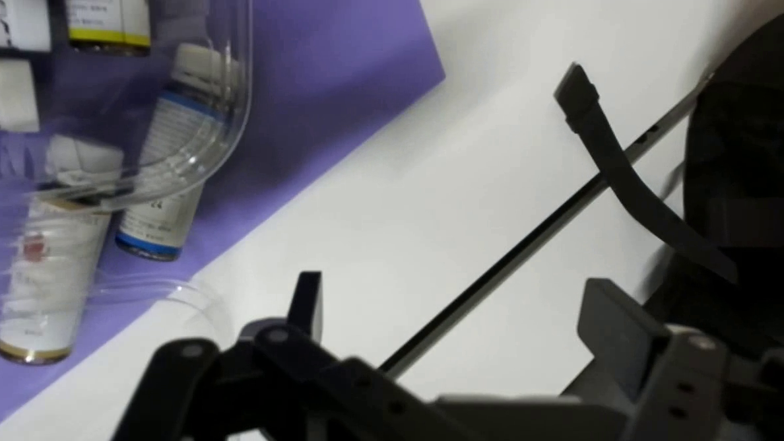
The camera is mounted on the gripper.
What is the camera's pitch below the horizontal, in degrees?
50 deg
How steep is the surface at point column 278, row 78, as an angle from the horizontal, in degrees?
0 deg
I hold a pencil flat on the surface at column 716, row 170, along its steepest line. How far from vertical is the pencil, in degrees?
25 deg
